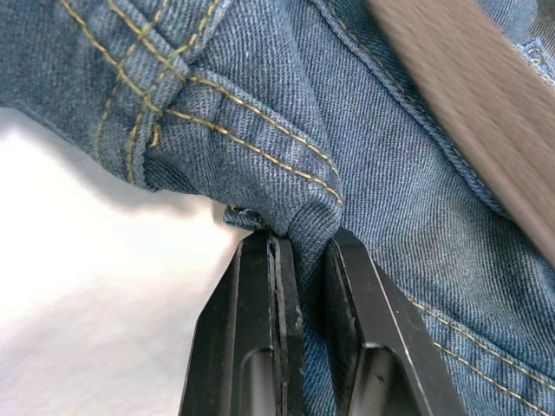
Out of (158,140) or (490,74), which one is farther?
(490,74)

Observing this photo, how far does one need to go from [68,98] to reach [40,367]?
0.065 metres

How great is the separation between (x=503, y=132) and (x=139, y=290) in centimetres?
11.4

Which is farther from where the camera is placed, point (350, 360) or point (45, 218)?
point (45, 218)

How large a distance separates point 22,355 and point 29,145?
0.052 metres

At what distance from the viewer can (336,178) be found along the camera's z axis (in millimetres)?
85

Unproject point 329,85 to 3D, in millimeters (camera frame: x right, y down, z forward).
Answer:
(16, -34, 100)

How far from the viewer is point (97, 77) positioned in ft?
0.218

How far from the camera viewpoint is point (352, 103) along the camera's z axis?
0.330ft

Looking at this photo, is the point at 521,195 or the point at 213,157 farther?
the point at 521,195

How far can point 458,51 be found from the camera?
99 millimetres

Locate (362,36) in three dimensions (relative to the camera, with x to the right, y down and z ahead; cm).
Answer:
(2.5, -4.9, 10.0)

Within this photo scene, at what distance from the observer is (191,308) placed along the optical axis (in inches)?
3.72

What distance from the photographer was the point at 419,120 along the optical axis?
0.341ft

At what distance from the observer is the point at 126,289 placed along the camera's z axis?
0.297 ft

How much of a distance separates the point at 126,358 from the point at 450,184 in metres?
0.107

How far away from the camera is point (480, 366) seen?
95mm

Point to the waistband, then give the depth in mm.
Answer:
(286,185), 75 mm
